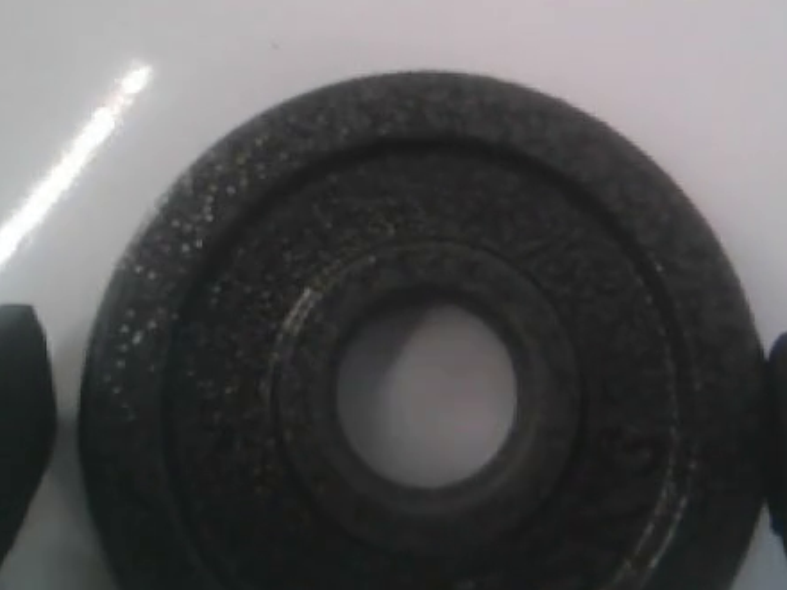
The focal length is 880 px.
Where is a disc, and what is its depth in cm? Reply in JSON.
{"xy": [380, 192], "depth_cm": 11.0}
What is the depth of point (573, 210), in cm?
11.1
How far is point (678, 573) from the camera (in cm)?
10.0
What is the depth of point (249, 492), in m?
0.101
